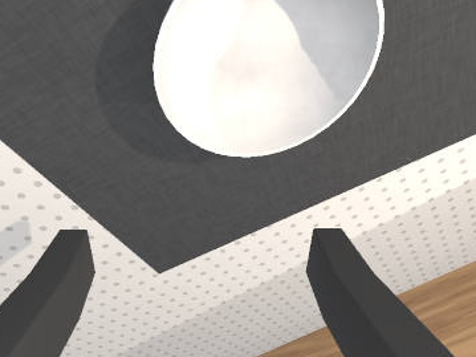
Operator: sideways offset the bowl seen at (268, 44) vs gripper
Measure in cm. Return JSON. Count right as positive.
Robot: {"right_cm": 4.8}
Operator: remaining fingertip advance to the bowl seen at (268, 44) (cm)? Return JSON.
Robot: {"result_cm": 16.0}
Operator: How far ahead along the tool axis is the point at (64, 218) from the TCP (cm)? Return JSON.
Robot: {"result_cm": 16.8}
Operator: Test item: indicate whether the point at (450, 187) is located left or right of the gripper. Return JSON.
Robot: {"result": "right"}
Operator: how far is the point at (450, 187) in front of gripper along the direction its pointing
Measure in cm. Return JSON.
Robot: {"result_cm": 24.2}
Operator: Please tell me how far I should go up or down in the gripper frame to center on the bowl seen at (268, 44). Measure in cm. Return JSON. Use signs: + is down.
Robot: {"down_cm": -3.7}
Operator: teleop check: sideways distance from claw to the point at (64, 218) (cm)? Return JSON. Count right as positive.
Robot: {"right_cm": -12.1}
